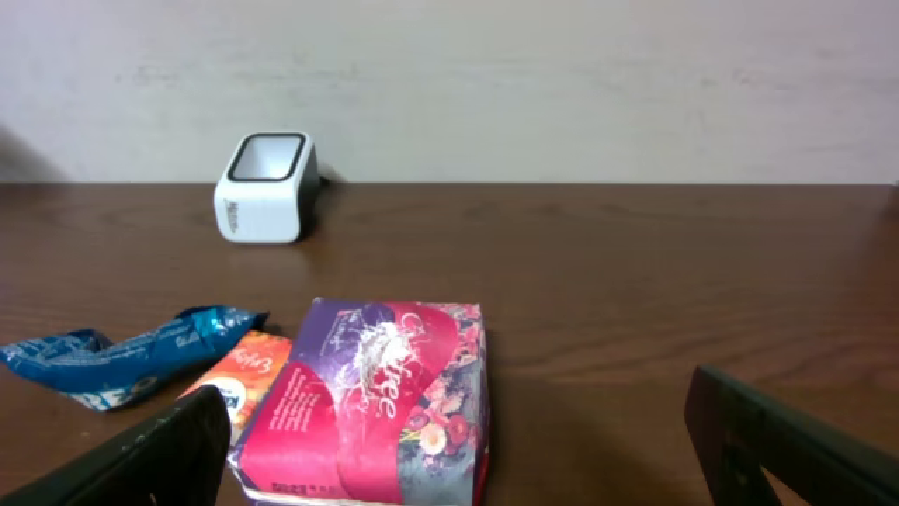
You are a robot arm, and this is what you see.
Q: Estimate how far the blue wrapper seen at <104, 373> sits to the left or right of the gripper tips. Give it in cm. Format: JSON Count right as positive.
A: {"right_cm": -20.8}
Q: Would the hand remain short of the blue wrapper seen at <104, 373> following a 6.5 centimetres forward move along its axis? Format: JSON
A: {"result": true}
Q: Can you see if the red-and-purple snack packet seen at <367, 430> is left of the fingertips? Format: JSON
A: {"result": true}
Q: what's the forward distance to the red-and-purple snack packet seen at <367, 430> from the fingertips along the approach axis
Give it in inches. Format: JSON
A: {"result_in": 3.6}
